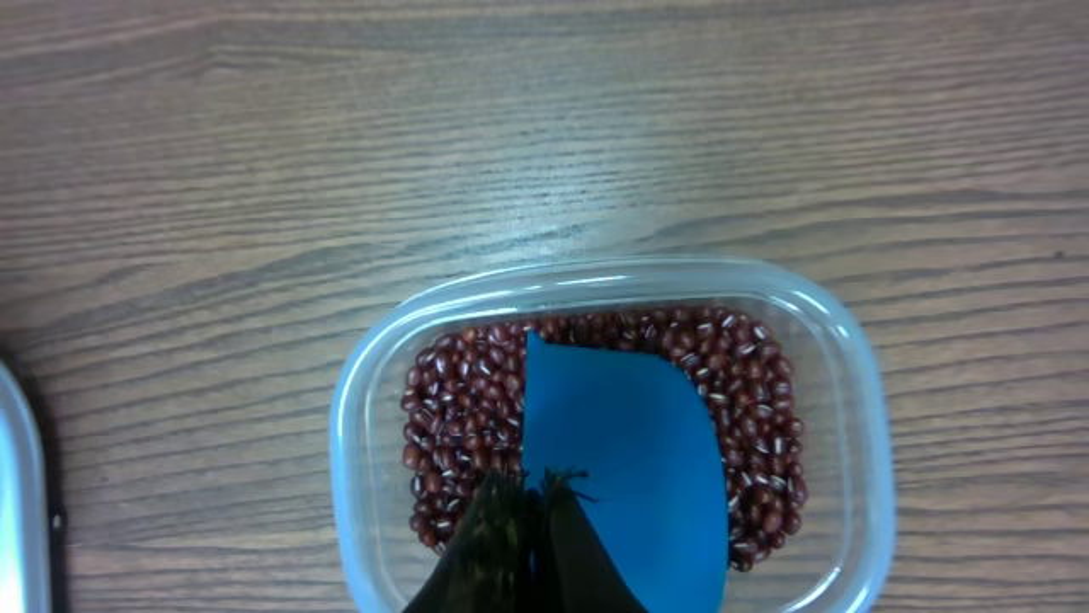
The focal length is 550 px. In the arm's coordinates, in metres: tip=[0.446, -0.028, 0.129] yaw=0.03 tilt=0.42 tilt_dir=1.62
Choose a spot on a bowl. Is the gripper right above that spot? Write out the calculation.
Bowl: at (383, 547)
Where the gripper would land: (543, 386)
Gap right in the image ~ -0.048 m
Gap up in the image ~ -0.040 m
Image right, in the arm's axes = (cos(yaw), sin(yaw)) = (cos(0.03), sin(0.03)) = (1.000, 0.030)
Image up, in the arm's axes = (-sin(yaw), cos(yaw)) = (-0.030, 1.000)
Move = gap right * image right + gap up * image up = -0.048 * (1.000, 0.030) + (-0.040) * (-0.030, 1.000) = (-0.047, -0.041) m
Goal = tip + move = (0.446, -0.028) + (-0.047, -0.041) = (0.399, -0.069) m
Length of the move = sqrt((-0.047)**2 + (-0.041)**2) = 0.062 m
Lined up (within 0.02 m)? 0.062 >= 0.02, so no
